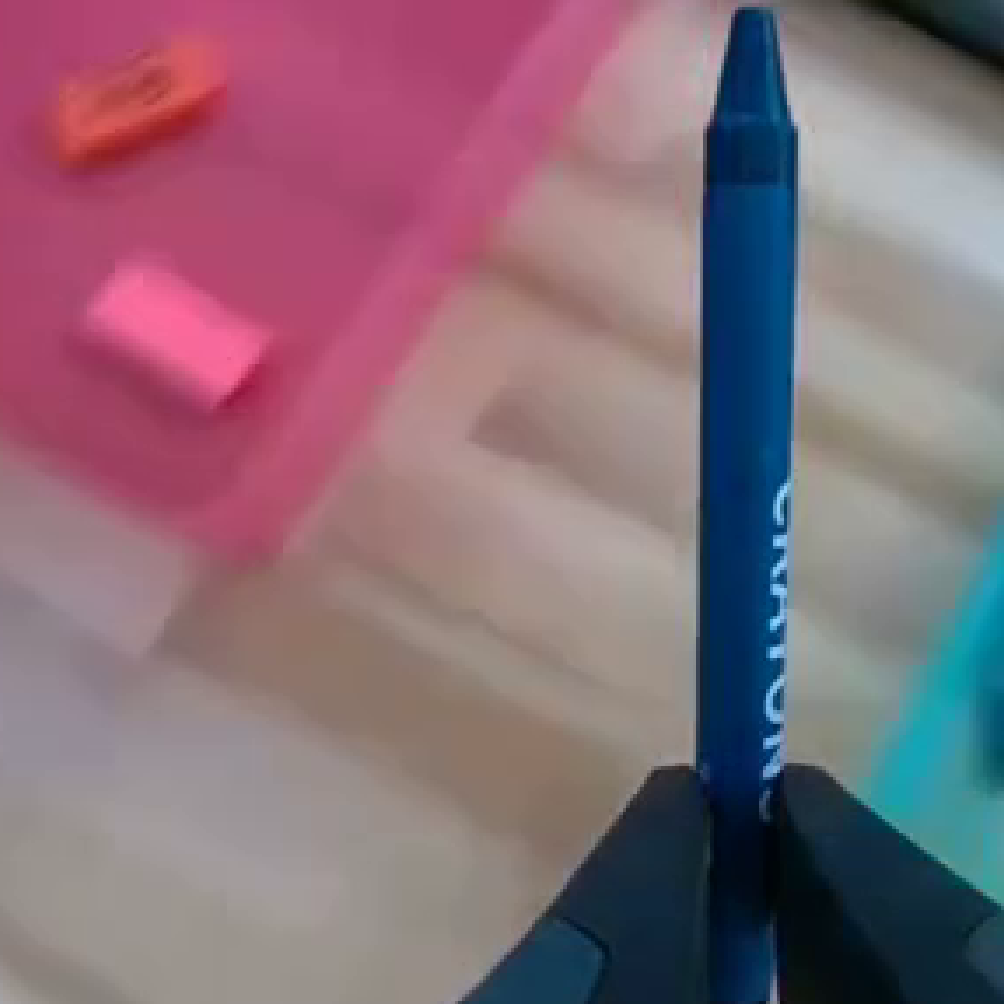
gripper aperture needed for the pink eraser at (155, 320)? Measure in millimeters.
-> 27 mm
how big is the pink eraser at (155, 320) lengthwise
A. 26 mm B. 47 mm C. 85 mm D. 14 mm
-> B.
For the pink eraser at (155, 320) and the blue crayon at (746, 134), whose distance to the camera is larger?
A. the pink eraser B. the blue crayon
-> A.
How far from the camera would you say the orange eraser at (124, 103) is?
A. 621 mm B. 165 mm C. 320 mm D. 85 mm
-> C.
